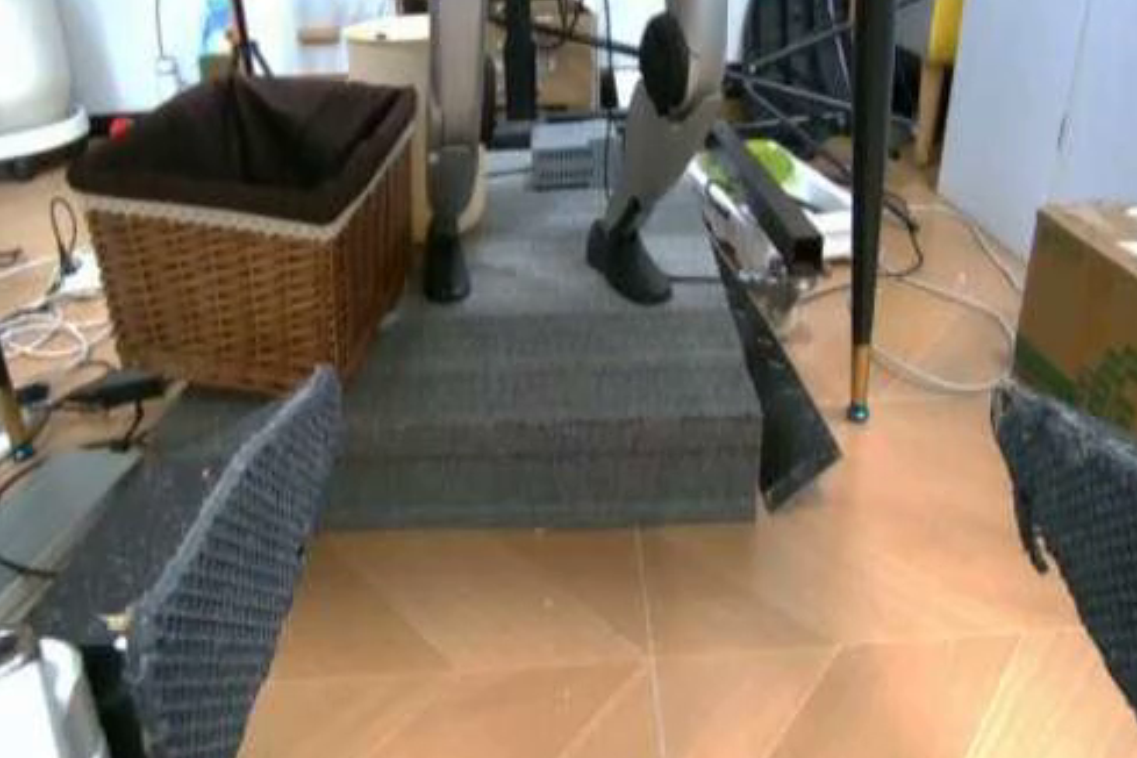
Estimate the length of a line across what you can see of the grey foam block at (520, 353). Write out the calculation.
Physical size ≈ 52.1 cm
Opposite edges: (371, 355), (741, 351)
Apparent size = sqrt((741 - 371)^2 + (355 - 351)^2) = 370 px
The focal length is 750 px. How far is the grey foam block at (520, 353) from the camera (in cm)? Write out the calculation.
Distance from the camera = focal length * physical size / apparent size = 750 * 52.1 / 370 = 105.6 cm
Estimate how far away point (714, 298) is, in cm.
117.3
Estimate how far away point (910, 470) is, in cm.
103.5
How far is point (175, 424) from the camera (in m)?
0.992
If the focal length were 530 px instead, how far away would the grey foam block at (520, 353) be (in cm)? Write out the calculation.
Distance from the camera = focal length * physical size / apparent size = 530 * 52.1 / 370 = 74.6 cm
